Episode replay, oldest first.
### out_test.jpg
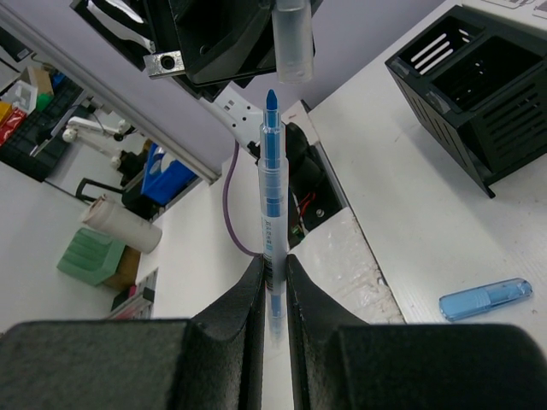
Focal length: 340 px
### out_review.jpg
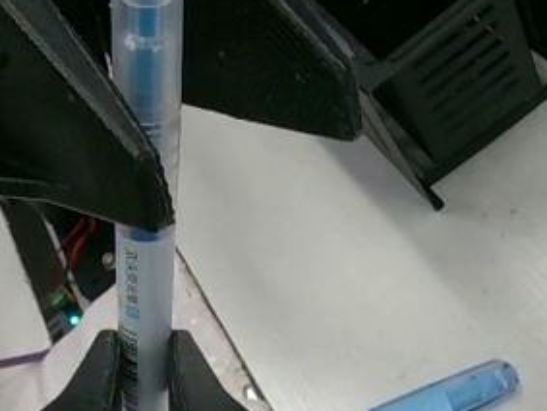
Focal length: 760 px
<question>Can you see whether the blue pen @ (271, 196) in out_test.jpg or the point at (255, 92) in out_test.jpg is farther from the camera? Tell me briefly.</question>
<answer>The point at (255, 92) in out_test.jpg is further.</answer>
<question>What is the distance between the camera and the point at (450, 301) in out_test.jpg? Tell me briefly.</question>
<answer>0.353 metres from the camera.</answer>
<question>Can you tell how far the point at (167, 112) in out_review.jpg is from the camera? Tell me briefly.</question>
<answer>Roughly 0.107 metres.</answer>
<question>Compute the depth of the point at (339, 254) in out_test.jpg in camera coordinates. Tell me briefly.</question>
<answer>Somewhere near 0.494 metres.</answer>
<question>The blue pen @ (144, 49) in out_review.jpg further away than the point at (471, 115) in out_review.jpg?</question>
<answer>nope</answer>
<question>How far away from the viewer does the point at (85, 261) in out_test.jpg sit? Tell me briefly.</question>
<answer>Estimated at 2.378 metres.</answer>
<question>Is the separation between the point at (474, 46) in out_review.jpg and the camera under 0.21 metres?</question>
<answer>nope</answer>
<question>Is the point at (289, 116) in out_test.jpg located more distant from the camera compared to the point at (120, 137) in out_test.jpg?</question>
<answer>nope</answer>
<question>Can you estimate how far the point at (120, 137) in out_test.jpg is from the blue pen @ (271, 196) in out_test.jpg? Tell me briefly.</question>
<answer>1.504 metres</answer>
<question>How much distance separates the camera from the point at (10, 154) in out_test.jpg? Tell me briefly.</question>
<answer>The depth is 2.570 metres.</answer>
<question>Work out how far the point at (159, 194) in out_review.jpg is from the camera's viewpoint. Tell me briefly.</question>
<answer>The depth is 0.113 metres.</answer>
